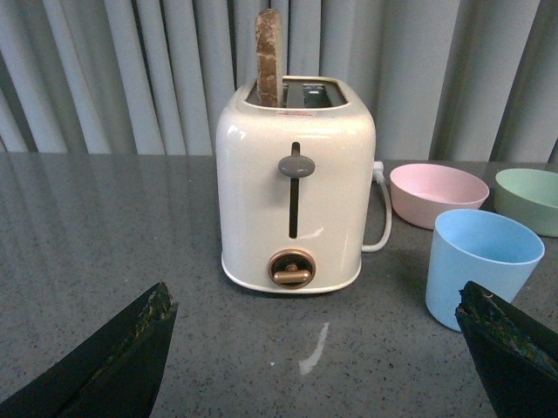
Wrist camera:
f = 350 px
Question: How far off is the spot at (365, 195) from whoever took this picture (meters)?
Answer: Approx. 0.282 meters

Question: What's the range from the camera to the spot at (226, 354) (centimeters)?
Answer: Approx. 26.7 centimeters

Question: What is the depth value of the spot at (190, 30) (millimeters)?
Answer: Approx. 539 millimeters

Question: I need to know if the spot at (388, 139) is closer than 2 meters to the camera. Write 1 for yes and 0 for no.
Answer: 1

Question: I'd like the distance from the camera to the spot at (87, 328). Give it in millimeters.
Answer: Approx. 286 millimeters

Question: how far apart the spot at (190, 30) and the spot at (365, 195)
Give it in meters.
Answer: Approx. 0.428 meters

